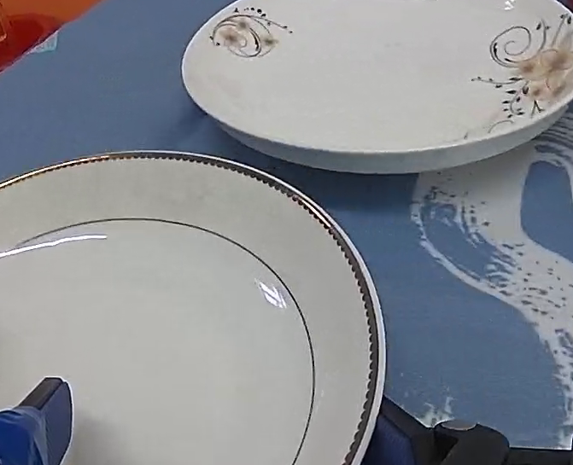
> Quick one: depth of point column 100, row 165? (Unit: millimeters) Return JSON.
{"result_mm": 194}
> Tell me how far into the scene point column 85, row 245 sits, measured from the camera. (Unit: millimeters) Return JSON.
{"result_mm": 188}
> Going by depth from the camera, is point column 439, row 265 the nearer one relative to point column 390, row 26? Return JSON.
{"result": true}
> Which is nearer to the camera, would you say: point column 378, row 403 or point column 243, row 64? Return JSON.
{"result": "point column 378, row 403"}
